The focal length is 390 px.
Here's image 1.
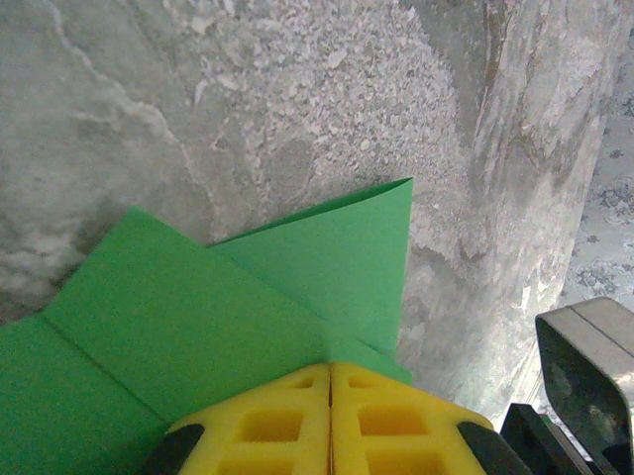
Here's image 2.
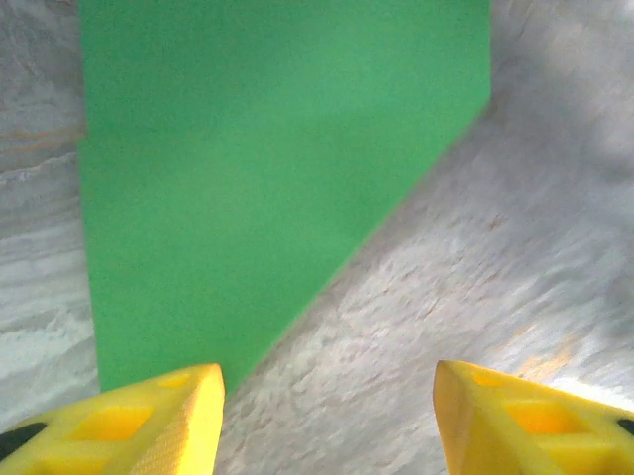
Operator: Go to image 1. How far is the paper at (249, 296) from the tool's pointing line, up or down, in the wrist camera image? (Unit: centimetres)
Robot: Target offset 3.3 centimeters up.
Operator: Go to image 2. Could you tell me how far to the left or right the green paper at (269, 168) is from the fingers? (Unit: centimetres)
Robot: My estimate is 1.8 centimeters left.
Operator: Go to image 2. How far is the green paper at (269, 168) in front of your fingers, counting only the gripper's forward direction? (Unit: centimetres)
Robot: Something like 4.4 centimeters.
